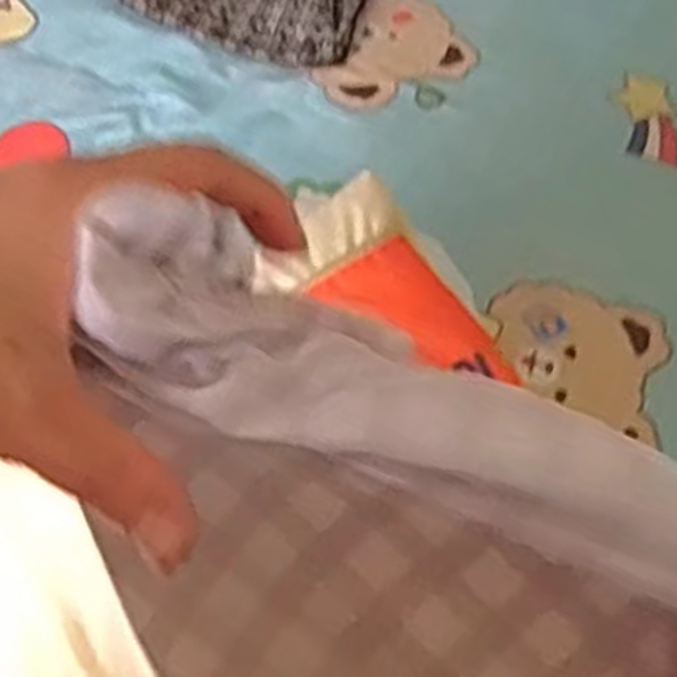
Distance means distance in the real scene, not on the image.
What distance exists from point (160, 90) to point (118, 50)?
0.071m

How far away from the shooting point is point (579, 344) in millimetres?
1024

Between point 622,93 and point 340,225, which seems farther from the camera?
point 622,93

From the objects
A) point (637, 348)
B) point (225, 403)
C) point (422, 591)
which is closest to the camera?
point (225, 403)

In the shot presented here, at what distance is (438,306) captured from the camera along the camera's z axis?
2.381 feet

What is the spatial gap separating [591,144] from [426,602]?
3.035 ft

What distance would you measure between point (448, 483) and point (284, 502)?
2.55 inches

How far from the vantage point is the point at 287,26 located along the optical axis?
1170mm

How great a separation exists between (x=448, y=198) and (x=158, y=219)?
2.796ft

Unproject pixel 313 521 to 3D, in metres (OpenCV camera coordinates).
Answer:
(-0.008, 0.052, 0.319)

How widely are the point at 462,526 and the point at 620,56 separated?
1.024 m

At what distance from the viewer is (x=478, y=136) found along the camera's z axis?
1.137 metres

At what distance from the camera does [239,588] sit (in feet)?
1.078

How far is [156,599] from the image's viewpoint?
33.0 centimetres

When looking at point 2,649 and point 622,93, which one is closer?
point 2,649

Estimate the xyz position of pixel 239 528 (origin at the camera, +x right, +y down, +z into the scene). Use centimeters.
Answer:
(-2.9, 5.5, 32.6)

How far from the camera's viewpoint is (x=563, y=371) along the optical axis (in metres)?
1.014

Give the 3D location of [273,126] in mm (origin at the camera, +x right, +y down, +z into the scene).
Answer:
(-68, -220, 1119)

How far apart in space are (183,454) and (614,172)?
909 millimetres

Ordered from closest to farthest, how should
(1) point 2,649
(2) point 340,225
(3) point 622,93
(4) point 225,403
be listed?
1. (4) point 225,403
2. (2) point 340,225
3. (1) point 2,649
4. (3) point 622,93

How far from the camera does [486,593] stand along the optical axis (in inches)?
12.24

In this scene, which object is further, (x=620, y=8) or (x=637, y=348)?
(x=620, y=8)

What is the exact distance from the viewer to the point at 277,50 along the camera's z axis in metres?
1.161
